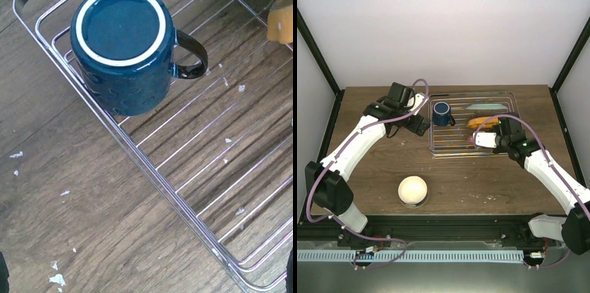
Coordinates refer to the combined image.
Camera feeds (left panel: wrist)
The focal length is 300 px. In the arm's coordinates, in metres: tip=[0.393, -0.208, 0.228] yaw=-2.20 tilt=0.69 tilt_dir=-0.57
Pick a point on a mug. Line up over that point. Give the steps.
Mug: at (122, 45)
Spot straight below the gripper: (157, 247)
Error right in the picture ~ -0.022 m
Error up in the picture ~ 0.152 m
Picture right, in the arm's axes = (cos(yaw), sin(yaw)) = (cos(-2.20), sin(-2.20)) = (-0.589, -0.808)
Picture up, in the arm's axes = (-sin(yaw), cos(yaw)) = (0.808, -0.589)
Move = error right * picture right + error up * picture up = -0.022 * (-0.589, -0.808) + 0.152 * (0.808, -0.589) = (0.136, -0.072) m
Goal = tip + move = (0.393, -0.208) + (0.136, -0.072) = (0.529, -0.280) m
Distance to move = sqrt(0.136**2 + (-0.072)**2) = 0.154 m
Lined up already (within 0.02 m)? 0.154 >= 0.02, so no
